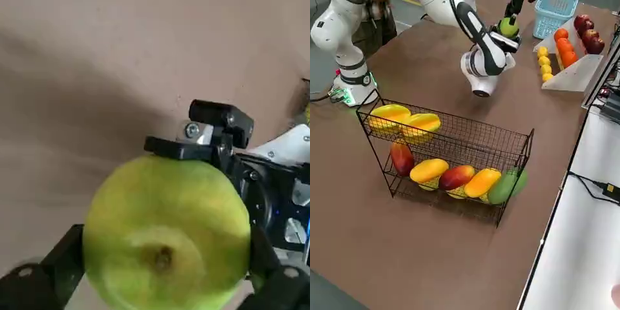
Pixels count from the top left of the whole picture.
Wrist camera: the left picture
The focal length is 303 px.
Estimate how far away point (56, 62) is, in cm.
38.4
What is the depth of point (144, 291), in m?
0.123
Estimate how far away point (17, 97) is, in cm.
37.1
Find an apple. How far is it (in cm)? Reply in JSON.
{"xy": [165, 236], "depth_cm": 12.2}
